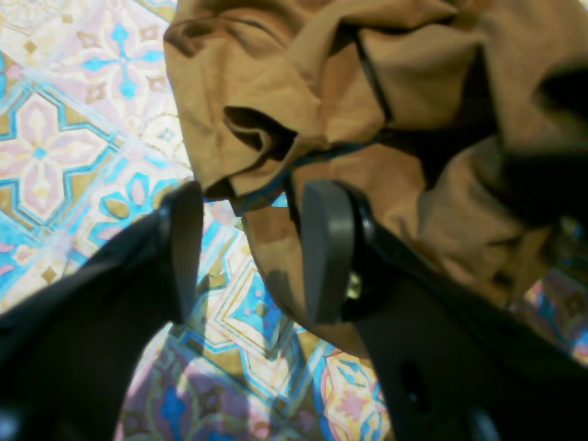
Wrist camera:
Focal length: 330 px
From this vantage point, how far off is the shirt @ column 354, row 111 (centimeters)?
24
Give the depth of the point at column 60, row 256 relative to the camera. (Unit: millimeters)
194
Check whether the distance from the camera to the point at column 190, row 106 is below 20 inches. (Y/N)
Y
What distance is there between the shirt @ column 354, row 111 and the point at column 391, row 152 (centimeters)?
4
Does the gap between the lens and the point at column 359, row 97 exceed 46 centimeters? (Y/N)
N
